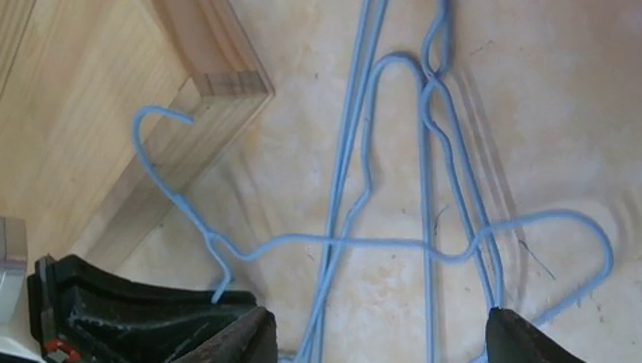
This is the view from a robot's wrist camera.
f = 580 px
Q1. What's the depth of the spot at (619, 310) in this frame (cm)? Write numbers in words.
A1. Twenty-three centimetres.

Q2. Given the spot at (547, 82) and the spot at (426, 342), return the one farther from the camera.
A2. The spot at (426, 342).

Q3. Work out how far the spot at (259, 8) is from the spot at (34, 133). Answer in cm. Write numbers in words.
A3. Thirty-five centimetres.

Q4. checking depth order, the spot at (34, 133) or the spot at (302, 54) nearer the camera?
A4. The spot at (302, 54).

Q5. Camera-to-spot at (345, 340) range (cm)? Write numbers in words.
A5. Thirty-six centimetres.

